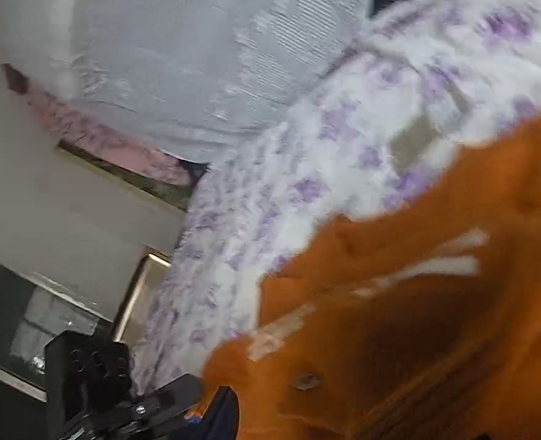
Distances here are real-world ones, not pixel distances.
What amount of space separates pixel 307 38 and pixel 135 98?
548 millimetres

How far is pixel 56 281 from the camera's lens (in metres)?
1.667

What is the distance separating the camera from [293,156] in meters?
0.508

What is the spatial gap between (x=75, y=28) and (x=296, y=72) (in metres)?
0.563

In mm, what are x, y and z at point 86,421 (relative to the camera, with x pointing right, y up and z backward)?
(-112, -108, -180)

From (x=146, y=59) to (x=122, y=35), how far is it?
0.287 ft

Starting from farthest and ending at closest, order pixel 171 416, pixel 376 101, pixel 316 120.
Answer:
pixel 316 120 > pixel 376 101 > pixel 171 416

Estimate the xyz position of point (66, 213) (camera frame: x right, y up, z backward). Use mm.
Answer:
(-1020, 77, -1714)

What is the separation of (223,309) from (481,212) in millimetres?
377

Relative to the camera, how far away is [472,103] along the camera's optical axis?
0.238 metres

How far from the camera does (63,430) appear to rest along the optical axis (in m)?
0.191

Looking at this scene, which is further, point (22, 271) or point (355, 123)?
point (22, 271)

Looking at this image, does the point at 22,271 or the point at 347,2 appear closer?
the point at 347,2

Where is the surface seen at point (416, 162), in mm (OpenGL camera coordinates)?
(109, 48, -276)

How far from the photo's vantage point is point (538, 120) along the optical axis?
0.501 ft

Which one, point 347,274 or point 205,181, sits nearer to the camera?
point 347,274

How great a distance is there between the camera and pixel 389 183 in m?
0.296

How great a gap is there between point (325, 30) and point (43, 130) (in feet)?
5.561

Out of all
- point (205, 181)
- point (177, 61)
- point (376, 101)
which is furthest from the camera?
point (205, 181)

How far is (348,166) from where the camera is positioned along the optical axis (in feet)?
1.236

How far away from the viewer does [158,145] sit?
1203mm

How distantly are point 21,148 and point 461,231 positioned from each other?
207.0 cm

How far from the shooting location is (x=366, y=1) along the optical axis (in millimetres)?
510
